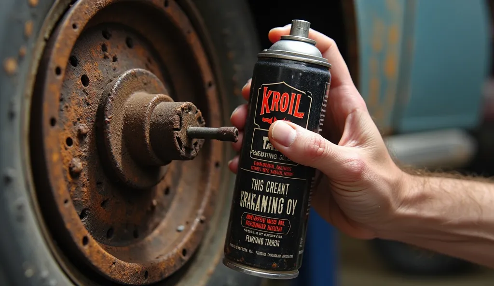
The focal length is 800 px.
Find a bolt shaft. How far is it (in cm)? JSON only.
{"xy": [213, 133], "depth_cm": 62.9}
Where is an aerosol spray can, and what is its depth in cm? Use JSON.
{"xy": [268, 168], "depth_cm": 62.2}
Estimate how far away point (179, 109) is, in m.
0.630
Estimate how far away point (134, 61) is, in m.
0.679
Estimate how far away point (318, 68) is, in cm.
62.1
